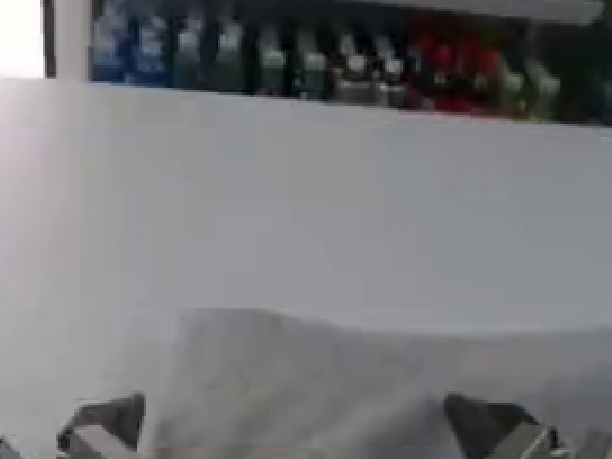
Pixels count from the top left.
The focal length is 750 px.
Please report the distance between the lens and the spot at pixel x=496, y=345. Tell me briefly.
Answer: Depth: 32 cm.
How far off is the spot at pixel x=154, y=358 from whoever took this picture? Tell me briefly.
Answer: Its depth is about 29 cm.
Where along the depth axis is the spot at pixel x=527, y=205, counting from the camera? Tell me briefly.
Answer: Somewhere near 45 cm.
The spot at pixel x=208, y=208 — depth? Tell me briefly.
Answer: 40 cm from the camera.
